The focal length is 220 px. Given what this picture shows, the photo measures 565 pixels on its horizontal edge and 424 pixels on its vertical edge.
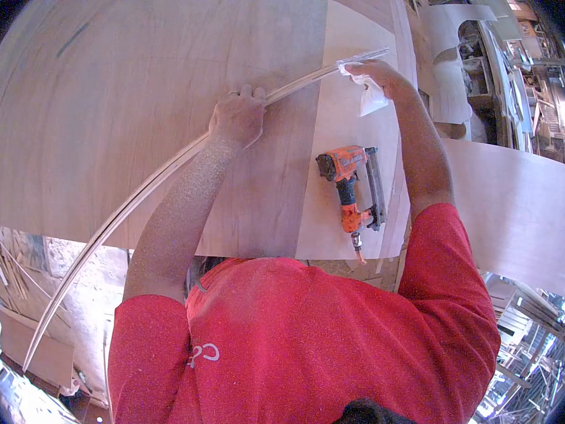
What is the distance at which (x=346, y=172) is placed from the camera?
0.44m

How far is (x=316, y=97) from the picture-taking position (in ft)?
1.47

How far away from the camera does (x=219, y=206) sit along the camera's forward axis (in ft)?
1.41

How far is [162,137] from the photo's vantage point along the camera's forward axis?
0.37m

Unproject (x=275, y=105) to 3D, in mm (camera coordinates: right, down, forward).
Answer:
(-15, -228, 425)

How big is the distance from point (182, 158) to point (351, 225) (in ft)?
1.26

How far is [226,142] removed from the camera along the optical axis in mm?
320

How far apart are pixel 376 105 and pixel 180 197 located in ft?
1.43

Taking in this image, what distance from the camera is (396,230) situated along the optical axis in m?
0.60

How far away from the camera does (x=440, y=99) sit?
4.917ft

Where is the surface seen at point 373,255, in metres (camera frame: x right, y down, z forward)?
(0.264, 0.123, 0.584)

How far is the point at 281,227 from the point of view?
479mm

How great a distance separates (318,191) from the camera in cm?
49.1

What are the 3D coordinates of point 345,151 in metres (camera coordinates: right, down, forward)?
(0.132, -0.127, 0.433)
